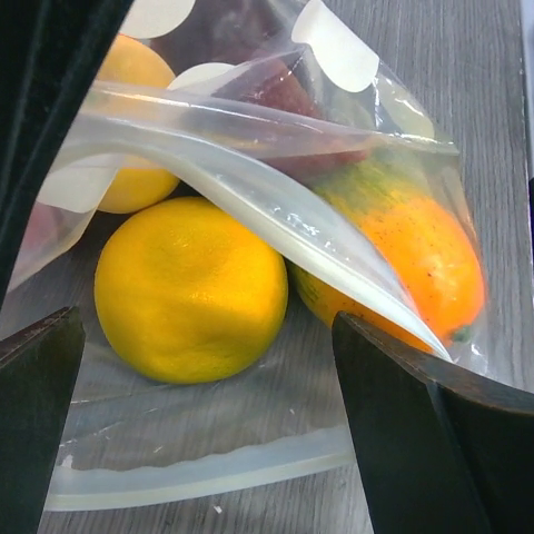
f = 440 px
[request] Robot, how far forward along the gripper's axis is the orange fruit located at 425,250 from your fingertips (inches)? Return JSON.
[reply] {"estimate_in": 0.7}
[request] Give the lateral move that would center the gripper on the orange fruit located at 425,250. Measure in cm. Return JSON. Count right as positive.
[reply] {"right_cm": 7.4}
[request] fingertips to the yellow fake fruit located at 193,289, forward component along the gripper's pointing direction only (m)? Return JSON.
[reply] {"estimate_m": 0.006}
